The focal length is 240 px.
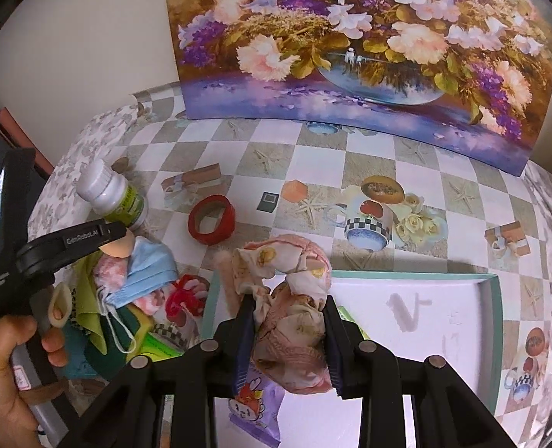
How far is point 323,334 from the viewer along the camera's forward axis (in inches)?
3.52

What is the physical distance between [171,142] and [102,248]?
22.3 centimetres

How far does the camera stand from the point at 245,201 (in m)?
0.274

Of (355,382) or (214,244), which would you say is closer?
(355,382)

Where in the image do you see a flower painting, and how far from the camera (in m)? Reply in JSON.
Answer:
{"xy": [358, 45], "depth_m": 0.219}

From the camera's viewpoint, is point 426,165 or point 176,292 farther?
point 426,165

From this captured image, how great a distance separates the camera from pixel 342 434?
5.69 inches

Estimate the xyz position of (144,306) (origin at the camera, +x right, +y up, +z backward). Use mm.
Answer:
(-141, -85, -212)

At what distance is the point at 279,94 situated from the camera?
0.990ft

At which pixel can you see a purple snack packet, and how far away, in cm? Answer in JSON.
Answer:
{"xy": [258, 410], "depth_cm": 13.5}

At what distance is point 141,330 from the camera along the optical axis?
19.4 centimetres

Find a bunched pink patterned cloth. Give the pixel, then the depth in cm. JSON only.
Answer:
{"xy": [293, 307], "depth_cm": 9.8}

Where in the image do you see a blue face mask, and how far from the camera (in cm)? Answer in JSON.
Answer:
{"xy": [148, 272], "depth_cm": 22.0}

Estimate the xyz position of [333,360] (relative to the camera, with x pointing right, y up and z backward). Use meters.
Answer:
(0.020, -0.049, -0.073)

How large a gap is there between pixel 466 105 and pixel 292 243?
0.320 m

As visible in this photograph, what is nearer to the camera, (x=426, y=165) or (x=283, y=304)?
(x=283, y=304)

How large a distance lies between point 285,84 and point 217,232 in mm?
221

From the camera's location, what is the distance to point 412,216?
233mm

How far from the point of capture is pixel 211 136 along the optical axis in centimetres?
34.1

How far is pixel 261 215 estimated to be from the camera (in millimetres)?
262

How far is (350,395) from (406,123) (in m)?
0.329
